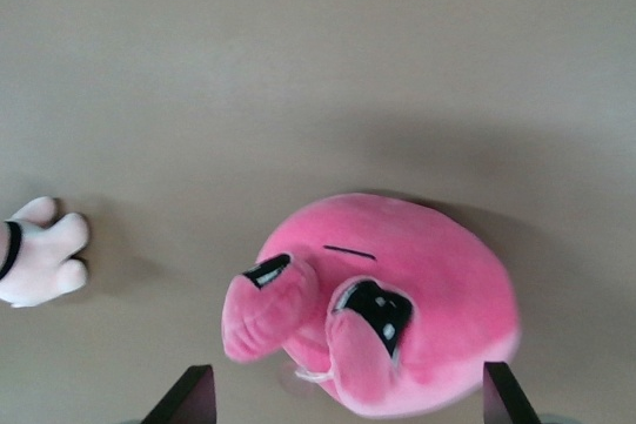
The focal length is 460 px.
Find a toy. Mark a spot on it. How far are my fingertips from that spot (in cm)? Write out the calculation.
Where the fingertips would meet: at (349, 370), depth ≈ 16.4 cm
Toy: at (390, 305), depth ≈ 22.2 cm
Ahead = object depth - fingertip depth = 22.2 - 16.4 = 5.8 cm
Right of the fingertips ≈ 1.7 cm
Down from the fingertips ≈ -1.0 cm
Distance = √(ahead² + right² + down²) = √(5.8² + 1.7² + (-1.0)²) = 6.1 cm
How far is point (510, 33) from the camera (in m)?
0.331
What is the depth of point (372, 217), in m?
0.284
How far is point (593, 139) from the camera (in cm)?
32.1
